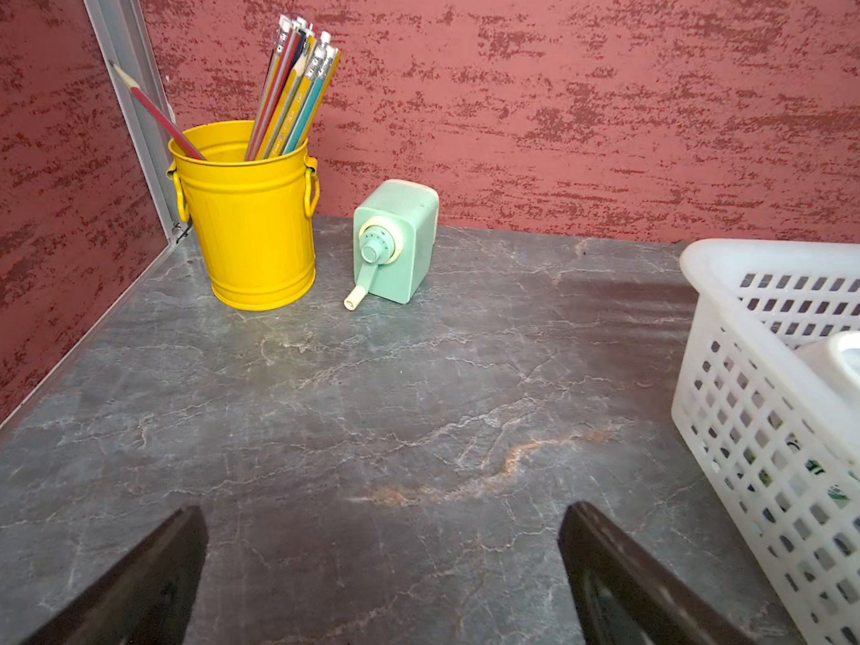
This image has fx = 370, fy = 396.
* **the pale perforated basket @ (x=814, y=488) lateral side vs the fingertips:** right
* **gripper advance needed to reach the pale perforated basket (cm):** 3.8
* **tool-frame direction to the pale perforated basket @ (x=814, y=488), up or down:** down
